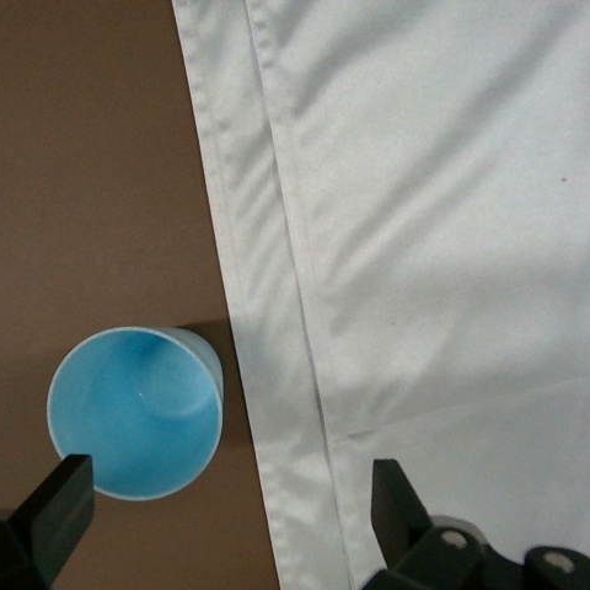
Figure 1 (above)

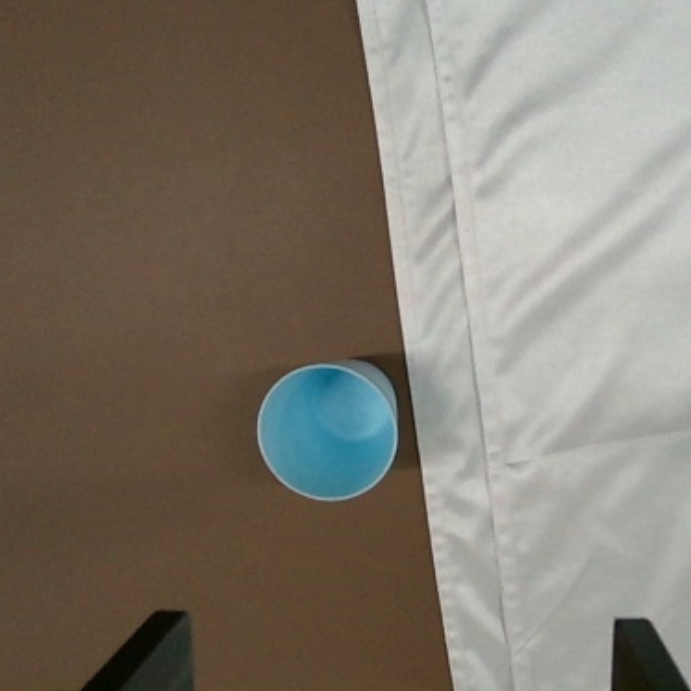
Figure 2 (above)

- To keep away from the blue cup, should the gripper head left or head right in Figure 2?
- right
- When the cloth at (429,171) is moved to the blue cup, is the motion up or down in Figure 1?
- down
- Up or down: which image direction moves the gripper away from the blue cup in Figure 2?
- down
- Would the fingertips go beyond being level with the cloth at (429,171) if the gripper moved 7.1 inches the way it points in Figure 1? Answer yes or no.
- yes
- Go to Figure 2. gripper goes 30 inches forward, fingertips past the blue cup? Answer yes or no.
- yes
